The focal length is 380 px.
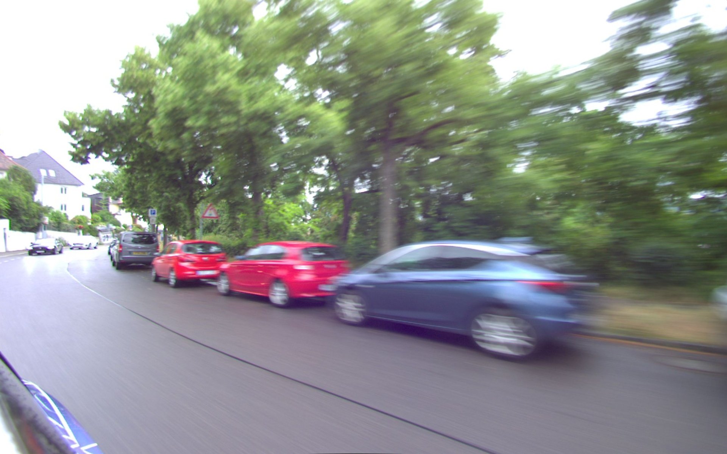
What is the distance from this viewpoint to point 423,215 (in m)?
16.0

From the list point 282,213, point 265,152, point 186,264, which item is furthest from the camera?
point 282,213

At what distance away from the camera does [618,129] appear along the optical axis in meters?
7.19

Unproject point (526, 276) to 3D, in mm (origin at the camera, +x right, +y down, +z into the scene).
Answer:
(1974, 579, 4421)

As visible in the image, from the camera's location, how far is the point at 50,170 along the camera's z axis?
68.4 m

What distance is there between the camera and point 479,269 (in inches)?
194

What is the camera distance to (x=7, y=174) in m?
43.1

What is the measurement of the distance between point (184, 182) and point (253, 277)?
1221 cm

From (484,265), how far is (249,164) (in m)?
10.9

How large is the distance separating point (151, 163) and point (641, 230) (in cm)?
1892

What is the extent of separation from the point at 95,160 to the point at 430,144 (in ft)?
53.0

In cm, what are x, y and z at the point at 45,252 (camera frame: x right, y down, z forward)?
(-2699, 230, 3263)

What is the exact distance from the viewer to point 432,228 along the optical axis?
1315 centimetres

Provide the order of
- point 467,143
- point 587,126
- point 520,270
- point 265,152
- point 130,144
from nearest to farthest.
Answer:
1. point 520,270
2. point 587,126
3. point 467,143
4. point 265,152
5. point 130,144

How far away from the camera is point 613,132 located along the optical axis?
24.3 feet

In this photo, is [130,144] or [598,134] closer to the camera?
[598,134]

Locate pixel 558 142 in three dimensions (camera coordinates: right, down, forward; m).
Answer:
(3.98, -1.60, 7.48)

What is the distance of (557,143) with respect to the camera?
6.28 m

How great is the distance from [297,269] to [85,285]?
969 centimetres

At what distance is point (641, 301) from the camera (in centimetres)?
672

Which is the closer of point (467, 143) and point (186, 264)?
point (467, 143)

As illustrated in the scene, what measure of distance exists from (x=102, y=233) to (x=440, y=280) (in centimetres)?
7566

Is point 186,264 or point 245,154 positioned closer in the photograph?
point 186,264
